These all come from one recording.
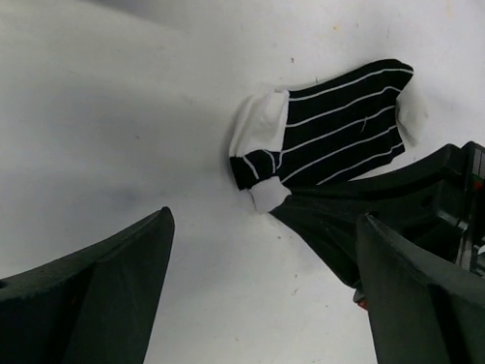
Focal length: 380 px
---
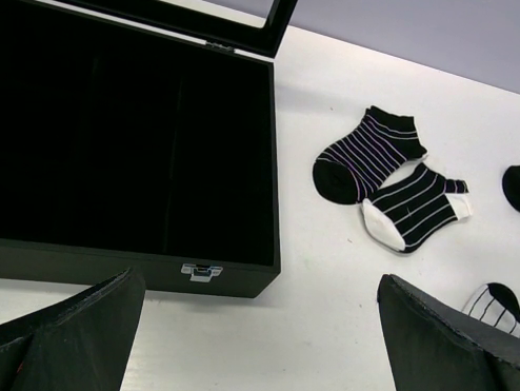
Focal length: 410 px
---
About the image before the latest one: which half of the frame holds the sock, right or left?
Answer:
Right
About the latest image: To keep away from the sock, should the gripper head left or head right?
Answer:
Left
